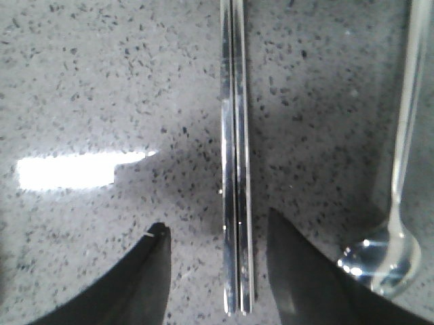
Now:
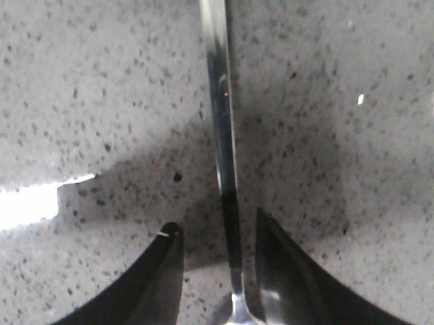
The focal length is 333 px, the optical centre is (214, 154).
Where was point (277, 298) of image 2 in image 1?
on the gripper
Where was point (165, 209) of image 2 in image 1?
[337, 119]
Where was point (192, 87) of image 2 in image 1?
[390, 13]
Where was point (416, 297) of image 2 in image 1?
out of view
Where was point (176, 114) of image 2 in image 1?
[371, 34]
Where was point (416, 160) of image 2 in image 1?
out of view
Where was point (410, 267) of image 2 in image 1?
out of view
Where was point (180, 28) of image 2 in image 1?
out of view
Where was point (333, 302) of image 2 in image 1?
on the gripper
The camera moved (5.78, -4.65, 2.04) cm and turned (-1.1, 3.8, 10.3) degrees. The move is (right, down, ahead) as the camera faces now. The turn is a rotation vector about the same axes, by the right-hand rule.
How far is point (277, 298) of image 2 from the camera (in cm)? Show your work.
In image 1: it moves with the camera, so can't triangulate
Depth by eye ~ 8.7 cm
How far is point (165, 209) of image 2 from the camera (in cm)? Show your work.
In image 1: (337, 119)
Lens distortion: small
With the camera's turn undone = (337, 119) rotated by (1.1, -3.8, -10.3) degrees = (304, 94)
Shift in x = 304 - 165 = 139 px
Pixels from centre = 304 - 214 = 90 px
Depth = (focal length * move right - pixels from centre * move ahead) / shift = (333 * 5.78 - 90 * 2.04) / 139 = (1924.74 - 183.6) / 139 = 1741.14 / 139 = 12.5 cm
